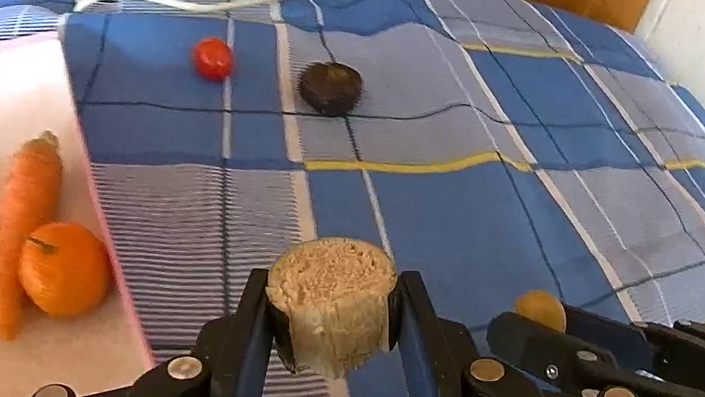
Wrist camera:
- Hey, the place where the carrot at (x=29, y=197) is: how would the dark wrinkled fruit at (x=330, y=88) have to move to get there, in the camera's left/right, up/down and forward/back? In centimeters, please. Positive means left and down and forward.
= [+13.2, +6.2, -11.4]
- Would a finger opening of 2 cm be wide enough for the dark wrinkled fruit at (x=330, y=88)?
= no
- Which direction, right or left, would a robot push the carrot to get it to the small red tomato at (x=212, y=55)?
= right
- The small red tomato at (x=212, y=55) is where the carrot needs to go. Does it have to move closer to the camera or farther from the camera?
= farther
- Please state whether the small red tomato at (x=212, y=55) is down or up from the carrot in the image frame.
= up
